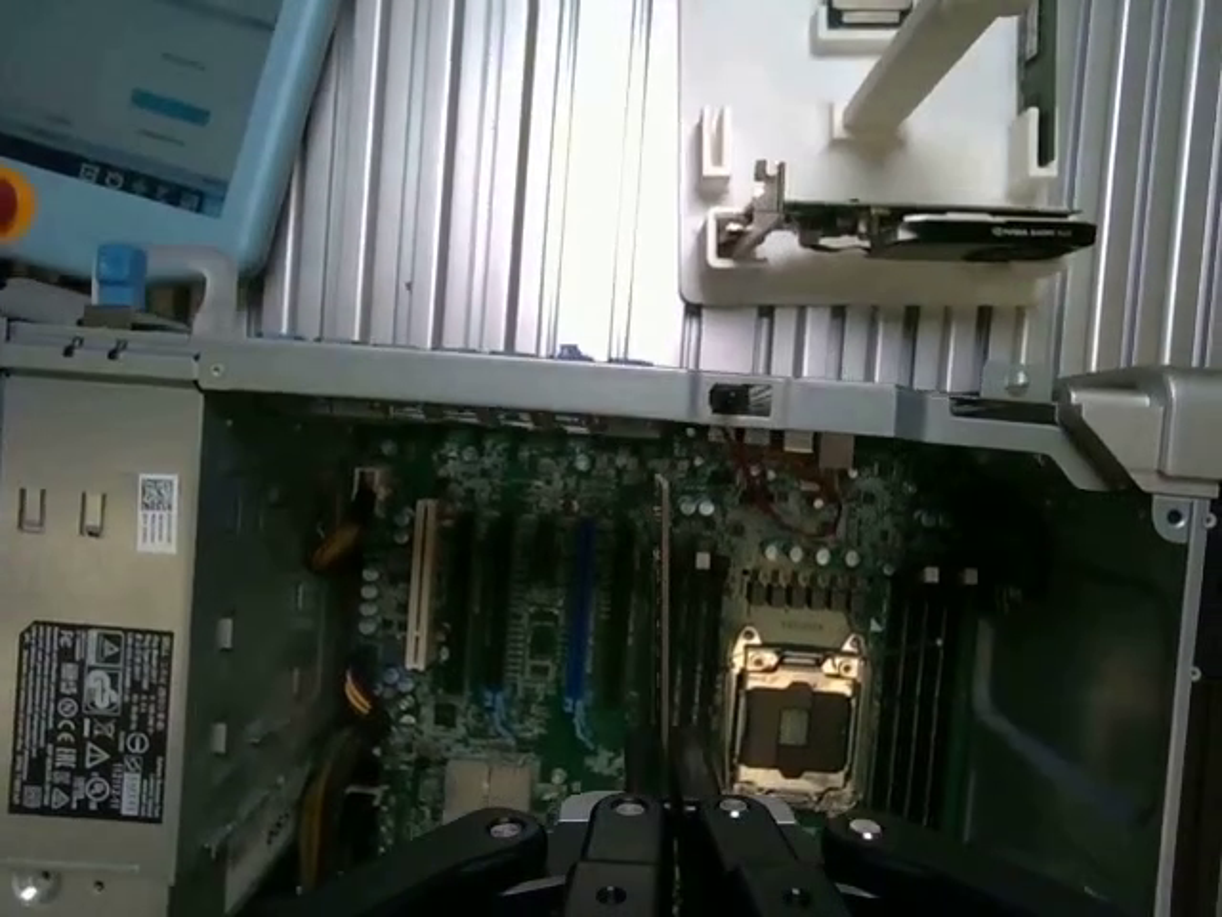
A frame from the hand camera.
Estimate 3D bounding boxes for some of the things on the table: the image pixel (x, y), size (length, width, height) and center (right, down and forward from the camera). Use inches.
white plastic holder: [715, 132], [1.6, 0.7, 1.0], [2.1, -6.4, 15.6] in

